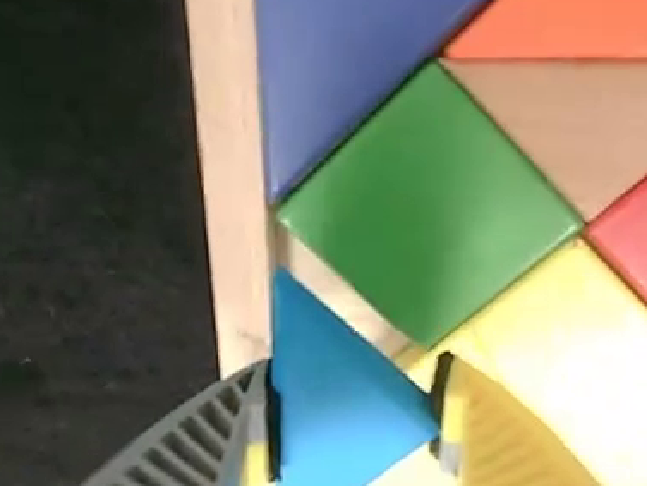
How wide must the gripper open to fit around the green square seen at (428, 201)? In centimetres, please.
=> About 4 cm across.
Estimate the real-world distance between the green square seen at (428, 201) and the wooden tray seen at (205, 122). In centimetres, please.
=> It's about 4 cm.
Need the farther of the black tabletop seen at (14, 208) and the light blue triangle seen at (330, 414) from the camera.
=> The black tabletop.
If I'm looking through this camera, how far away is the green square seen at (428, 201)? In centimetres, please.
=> 12 cm or so.
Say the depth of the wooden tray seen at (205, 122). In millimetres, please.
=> It's 124 mm away.
